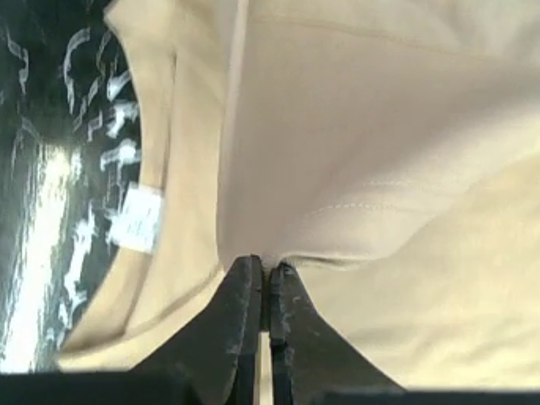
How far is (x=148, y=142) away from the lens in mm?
326

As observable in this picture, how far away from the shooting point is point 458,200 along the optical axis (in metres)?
0.358

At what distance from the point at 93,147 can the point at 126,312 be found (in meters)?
0.090

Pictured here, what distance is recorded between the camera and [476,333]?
367mm

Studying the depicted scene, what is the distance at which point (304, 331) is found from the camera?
0.097 m

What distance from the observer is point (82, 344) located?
1.085ft

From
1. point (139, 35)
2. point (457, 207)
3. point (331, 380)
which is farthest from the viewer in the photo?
point (457, 207)

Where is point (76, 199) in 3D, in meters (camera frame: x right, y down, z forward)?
(-0.102, -0.002, 0.325)

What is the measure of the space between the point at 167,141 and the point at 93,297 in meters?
0.093

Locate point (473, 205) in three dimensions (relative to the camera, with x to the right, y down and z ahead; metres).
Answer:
(0.119, 0.002, 0.359)

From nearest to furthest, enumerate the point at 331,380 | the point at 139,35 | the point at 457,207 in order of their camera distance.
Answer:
the point at 331,380
the point at 139,35
the point at 457,207

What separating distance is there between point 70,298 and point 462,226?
0.738 ft

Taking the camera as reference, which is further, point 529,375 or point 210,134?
point 529,375

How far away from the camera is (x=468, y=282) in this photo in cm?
36.4

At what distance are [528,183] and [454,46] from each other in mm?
94

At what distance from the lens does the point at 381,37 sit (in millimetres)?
336

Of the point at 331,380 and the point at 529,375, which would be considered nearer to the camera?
the point at 331,380

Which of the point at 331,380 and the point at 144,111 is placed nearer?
the point at 331,380

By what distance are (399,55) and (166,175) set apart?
0.143 meters

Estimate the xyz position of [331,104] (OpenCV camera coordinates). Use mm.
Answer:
(33, -53, 331)

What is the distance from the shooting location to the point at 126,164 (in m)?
0.327

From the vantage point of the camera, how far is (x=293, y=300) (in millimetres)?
113

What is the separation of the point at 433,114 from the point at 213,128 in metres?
0.119
